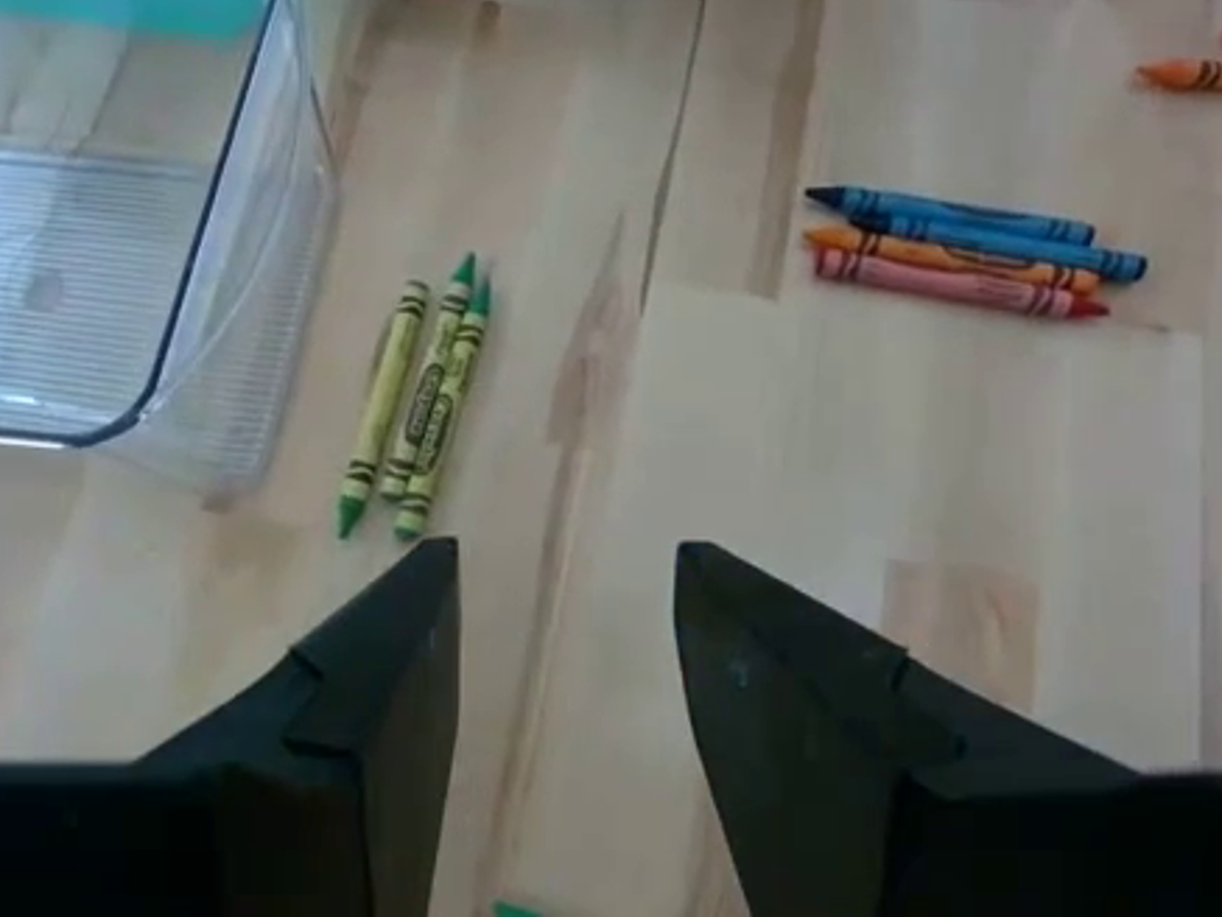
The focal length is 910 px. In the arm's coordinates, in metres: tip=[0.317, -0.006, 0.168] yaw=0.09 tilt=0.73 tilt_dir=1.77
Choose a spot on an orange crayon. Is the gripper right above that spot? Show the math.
Orange crayon: at (943, 258)
Going straight down, the gripper lands at: (583, 697)
Gap right in the image ≈ 0.124 m
Gap up in the image ≈ 0.136 m
Image right, in the arm's axes = (cos(yaw), sin(yaw)) = (cos(0.09), sin(0.09)) = (0.996, 0.090)
Image up, in the arm's axes = (-sin(yaw), cos(yaw)) = (-0.090, 0.996)
Move = gap right × image right + gap up × image up = 0.124 × (0.996, 0.090) + 0.136 × (-0.090, 0.996) = (0.111, 0.147) m
Goal = tip + move = (0.317, -0.006) + (0.111, 0.147) = (0.428, 0.141) m
Length of the move = √(0.111² + 0.147²) = 0.184 m
Lined up (within 0.02 m)? 0.184 ≥ 0.02, so no
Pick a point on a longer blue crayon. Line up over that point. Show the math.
Longer blue crayon: at (851, 199)
Going straight down, the gripper lands at: (583, 697)
Gap right in the image ≈ 0.098 m
Gap up in the image ≈ 0.161 m
Image right, in the arm's axes = (cos(yaw), sin(yaw)) = (cos(0.09), sin(0.09)) = (0.996, 0.090)
Image up, in the arm's axes = (-sin(yaw), cos(yaw)) = (-0.090, 0.996)
Move = gap right × image right + gap up × image up = 0.098 × (0.996, 0.090) + 0.161 × (-0.090, 0.996) = (0.083, 0.169) m
Goal = tip + move = (0.317, -0.006) + (0.083, 0.169) = (0.400, 0.163) m
Length of the move = √(0.083² + 0.169²) = 0.188 m
Lined up before the move (within 0.02 m)? 0.188 ≥ 0.02, so no
